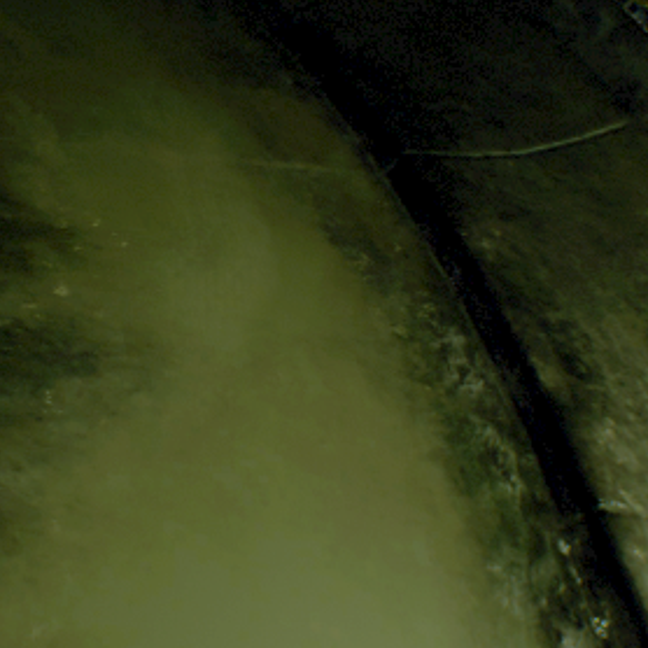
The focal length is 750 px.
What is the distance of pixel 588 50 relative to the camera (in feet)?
11.8

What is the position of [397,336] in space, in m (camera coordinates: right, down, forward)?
(0.18, 0.02, 2.11)

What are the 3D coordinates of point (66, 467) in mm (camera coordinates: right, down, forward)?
(-423, 232, 1190)

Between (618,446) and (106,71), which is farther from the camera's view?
(618,446)

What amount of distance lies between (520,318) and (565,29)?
192 cm

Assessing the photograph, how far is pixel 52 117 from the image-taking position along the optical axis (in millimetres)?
1634

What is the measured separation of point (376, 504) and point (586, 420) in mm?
836

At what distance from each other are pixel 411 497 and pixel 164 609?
0.72 metres

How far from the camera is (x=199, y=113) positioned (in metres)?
2.09

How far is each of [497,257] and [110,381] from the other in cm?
154

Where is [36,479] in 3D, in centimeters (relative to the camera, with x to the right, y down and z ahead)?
(-45, 24, 114)

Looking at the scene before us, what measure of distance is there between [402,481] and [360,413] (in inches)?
6.6

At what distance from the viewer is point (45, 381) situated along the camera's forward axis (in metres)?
1.25

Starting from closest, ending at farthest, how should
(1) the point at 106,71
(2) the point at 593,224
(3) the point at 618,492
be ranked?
(1) the point at 106,71 < (3) the point at 618,492 < (2) the point at 593,224

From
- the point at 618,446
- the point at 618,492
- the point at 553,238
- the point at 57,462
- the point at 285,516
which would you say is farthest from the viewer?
the point at 553,238

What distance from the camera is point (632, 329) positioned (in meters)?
2.76

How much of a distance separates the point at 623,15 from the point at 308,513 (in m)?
2.97

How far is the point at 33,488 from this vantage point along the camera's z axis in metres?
1.13

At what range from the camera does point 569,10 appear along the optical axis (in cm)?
360

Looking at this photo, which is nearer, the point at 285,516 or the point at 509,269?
the point at 285,516

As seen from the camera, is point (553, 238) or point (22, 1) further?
point (553, 238)

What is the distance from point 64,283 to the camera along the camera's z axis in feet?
4.57

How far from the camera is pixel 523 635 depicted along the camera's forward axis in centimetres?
177
